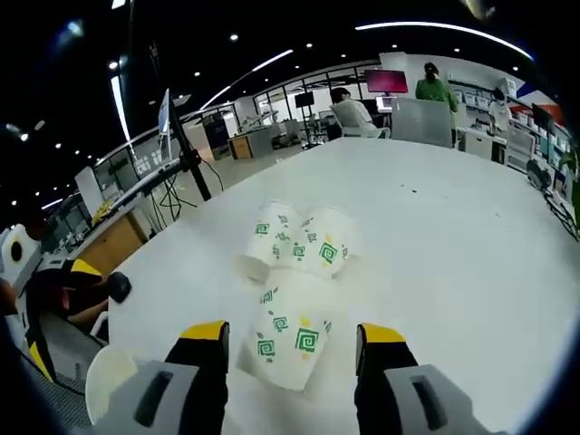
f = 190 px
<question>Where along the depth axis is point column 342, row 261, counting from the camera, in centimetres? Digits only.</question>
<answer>18.0</answer>
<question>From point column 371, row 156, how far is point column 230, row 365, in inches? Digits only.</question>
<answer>26.1</answer>
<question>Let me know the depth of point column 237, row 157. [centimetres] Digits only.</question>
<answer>468.0</answer>
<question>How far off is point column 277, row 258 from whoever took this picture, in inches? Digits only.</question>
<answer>7.4</answer>
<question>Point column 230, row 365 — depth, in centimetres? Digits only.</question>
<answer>14.1</answer>
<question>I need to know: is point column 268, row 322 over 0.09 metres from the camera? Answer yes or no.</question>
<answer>yes</answer>
